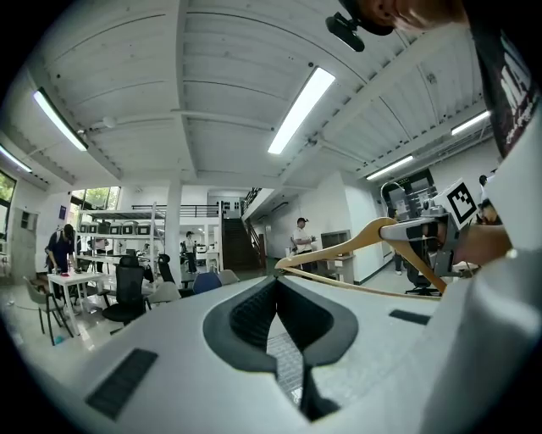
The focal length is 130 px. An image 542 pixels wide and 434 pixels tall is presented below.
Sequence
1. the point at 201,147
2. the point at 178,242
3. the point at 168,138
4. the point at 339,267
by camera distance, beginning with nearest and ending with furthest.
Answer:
the point at 168,138 < the point at 201,147 < the point at 178,242 < the point at 339,267

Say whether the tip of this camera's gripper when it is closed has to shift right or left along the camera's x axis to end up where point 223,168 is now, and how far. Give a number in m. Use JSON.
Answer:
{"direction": "left", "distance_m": 1.064}

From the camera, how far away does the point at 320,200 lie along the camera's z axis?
3.460 metres

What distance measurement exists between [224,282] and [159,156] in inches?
101.02

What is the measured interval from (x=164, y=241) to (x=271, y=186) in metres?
2.638

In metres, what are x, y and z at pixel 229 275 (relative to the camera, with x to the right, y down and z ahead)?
(-0.785, 1.093, 2.127)

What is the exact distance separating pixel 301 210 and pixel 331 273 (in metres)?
2.192

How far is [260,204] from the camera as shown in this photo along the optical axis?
436.1 cm

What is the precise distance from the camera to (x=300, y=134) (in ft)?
5.964

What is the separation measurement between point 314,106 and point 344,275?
9.588 feet

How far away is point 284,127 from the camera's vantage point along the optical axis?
1245 millimetres

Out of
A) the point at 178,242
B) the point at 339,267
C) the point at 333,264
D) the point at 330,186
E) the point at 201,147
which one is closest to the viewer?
the point at 201,147

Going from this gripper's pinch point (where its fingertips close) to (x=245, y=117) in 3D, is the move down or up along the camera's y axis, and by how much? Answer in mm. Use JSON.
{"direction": "up", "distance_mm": 1360}

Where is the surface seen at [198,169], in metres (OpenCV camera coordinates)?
(-1.582, -1.002, 2.430)

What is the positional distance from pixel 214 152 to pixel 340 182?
9.266 feet

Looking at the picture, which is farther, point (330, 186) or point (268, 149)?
point (330, 186)

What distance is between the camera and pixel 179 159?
2.005 m

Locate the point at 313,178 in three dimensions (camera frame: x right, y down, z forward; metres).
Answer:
(1.136, -1.028, 3.345)

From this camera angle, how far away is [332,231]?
3090mm

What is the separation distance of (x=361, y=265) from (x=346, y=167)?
7.902ft

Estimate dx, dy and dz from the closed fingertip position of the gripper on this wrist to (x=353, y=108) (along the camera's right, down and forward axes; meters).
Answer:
(1.006, -1.402, 1.041)

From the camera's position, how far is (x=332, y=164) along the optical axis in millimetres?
2687

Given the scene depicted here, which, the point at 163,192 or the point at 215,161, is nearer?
the point at 215,161

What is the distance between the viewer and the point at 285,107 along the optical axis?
1328mm

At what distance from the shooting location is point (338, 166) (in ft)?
9.226

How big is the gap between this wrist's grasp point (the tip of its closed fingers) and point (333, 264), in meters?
3.255
